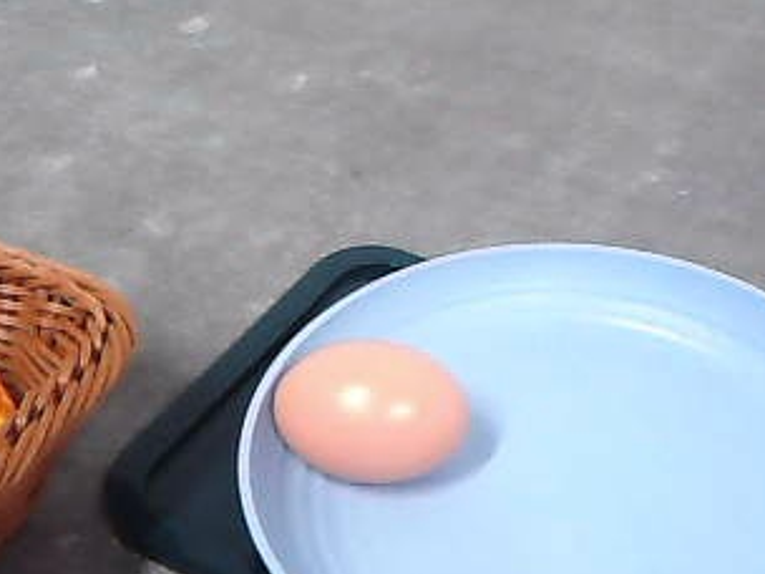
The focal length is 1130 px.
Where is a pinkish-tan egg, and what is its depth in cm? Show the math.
Pixel: (371, 411)
Edges: (275, 411), (469, 411)
Span in pixels = 469 − 275 = 194 px
Physical span ≈ 5.8 cm
Distance = focal length × physical span ÷ span in pixels = 1130 × 5.8 ÷ 194 = 33.8 cm
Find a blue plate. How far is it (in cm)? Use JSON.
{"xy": [678, 507], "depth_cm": 34.9}
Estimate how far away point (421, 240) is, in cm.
46.3
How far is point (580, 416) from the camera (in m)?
0.38
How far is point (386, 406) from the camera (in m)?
0.33
